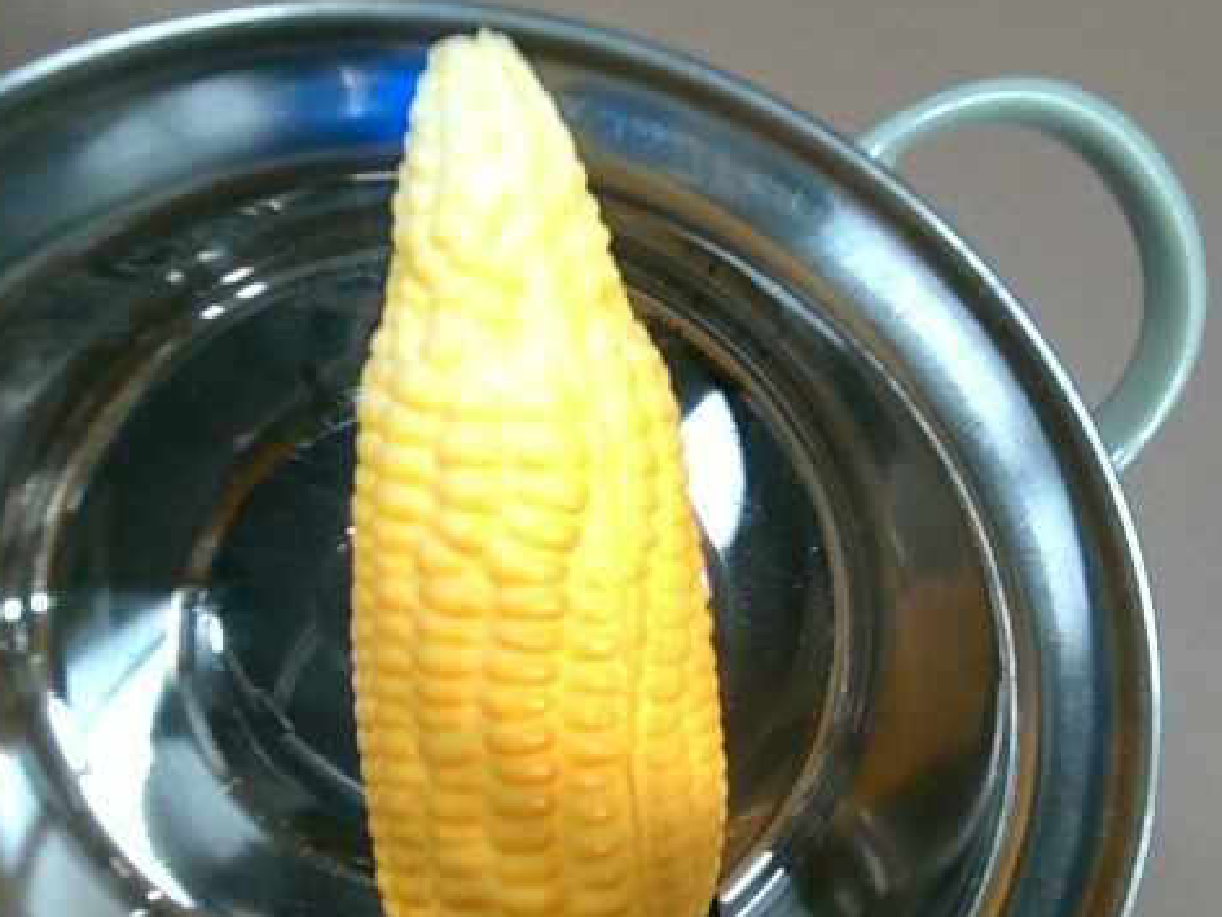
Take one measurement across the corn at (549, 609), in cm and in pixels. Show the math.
Physical size ≈ 4.2 cm
Edges: (349, 628), (708, 595)
Size in pixels = √((708 - 349)² + (628 - 595)²) = 361 px
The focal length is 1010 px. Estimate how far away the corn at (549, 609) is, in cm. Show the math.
Distance from the camera = focal length · physical size / size in pixels = 1010 · 4.2 / 361 = 11.8 cm
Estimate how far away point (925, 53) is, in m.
0.27
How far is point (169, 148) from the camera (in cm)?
14.3
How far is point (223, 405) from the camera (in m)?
0.22
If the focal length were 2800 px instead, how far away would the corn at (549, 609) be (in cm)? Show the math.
Distance from the camera = focal length · physical size / size in pixels = 2800 · 4.2 / 361 = 32.6 cm
